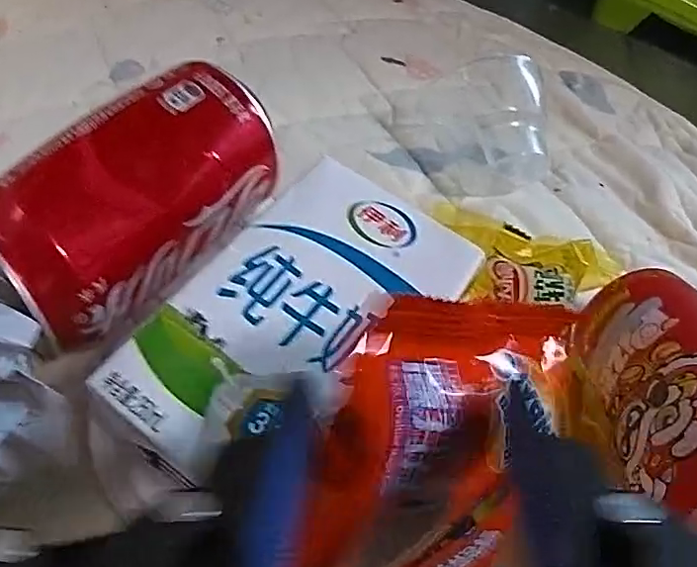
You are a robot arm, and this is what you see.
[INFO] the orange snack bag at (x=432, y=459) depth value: 0.12 m
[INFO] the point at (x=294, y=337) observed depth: 0.16 m
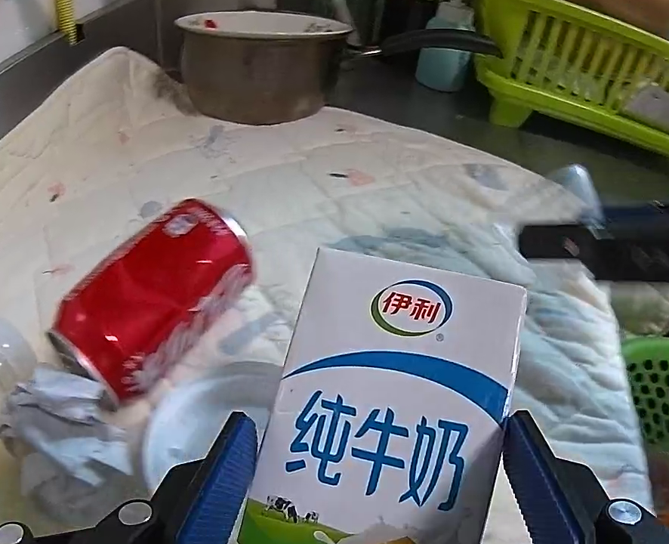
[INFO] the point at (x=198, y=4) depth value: 0.52 m
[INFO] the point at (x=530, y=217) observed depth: 0.36 m
